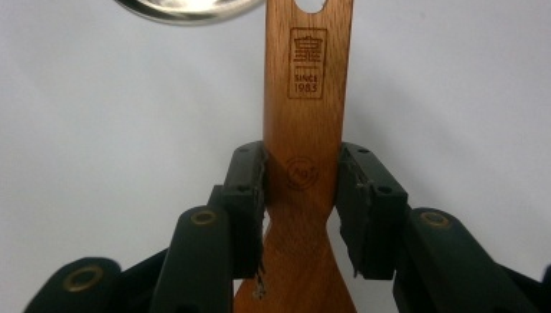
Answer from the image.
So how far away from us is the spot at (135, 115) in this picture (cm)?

18.3 cm.

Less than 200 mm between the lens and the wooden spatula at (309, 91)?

Yes.

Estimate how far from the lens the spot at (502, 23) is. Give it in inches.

7.9 in.

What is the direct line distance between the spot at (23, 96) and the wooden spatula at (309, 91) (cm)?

19.0 cm.

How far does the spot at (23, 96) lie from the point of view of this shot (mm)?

185 mm.

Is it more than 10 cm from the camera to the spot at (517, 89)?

Yes.

